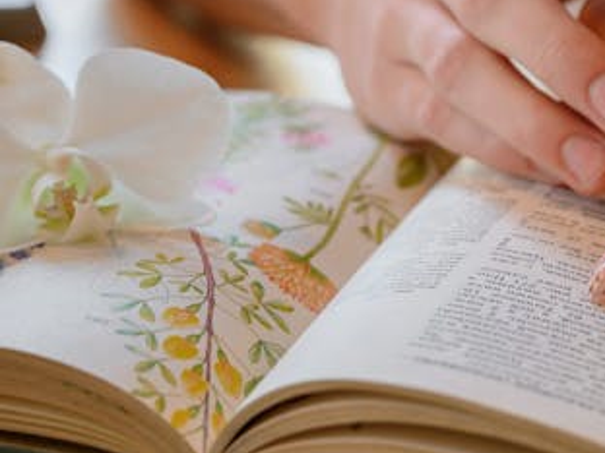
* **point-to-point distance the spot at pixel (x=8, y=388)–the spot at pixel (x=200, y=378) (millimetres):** 42
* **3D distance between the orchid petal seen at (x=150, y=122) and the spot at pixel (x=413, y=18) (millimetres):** 80
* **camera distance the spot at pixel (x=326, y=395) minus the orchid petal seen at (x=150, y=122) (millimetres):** -71
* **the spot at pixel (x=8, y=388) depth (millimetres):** 425
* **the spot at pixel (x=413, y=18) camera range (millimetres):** 521
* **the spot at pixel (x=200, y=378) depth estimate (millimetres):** 434
